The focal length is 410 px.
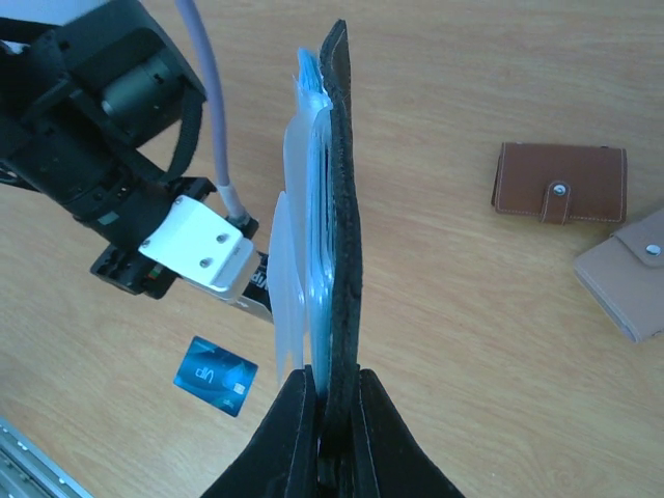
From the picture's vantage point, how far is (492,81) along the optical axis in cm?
43.9

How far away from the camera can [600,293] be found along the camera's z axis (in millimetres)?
326

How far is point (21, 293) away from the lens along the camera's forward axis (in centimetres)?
53.6

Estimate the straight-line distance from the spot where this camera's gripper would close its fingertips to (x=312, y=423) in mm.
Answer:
24

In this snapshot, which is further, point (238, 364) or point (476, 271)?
point (238, 364)

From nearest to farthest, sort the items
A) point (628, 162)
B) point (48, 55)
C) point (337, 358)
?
point (337, 358), point (48, 55), point (628, 162)

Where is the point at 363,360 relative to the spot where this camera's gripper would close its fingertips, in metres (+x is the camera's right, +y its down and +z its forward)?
(0.031, 0.072, 0.283)

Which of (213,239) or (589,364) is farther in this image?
(589,364)

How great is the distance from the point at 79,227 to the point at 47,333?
5.56 inches

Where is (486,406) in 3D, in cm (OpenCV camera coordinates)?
(13.1, 13.3, 33.7)

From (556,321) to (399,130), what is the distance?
0.249 meters

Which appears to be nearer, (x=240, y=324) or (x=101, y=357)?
(x=240, y=324)

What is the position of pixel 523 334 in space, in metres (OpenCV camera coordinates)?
(0.167, 0.076, 0.348)

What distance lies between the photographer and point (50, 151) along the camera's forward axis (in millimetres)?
236

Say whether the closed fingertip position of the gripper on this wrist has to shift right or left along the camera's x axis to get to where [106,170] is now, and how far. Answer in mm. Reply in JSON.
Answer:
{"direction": "left", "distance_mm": 143}

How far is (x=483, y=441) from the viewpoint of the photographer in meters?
0.329

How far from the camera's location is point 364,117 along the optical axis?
471 mm

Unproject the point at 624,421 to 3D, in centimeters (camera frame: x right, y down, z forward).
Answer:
(22.5, 13.4, 30.7)

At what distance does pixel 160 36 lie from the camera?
0.226 meters

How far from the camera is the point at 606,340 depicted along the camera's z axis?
328 millimetres

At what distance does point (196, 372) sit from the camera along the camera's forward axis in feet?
1.389

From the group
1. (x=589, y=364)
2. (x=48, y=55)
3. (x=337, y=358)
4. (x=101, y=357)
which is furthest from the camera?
(x=101, y=357)

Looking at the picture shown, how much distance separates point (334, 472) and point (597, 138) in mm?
426

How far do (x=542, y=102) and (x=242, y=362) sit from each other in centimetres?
40.5

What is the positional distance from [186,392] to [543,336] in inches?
13.60

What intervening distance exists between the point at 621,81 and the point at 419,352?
1.088 feet

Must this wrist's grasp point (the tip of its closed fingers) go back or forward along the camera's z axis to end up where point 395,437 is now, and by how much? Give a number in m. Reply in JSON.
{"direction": "back", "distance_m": 0.034}
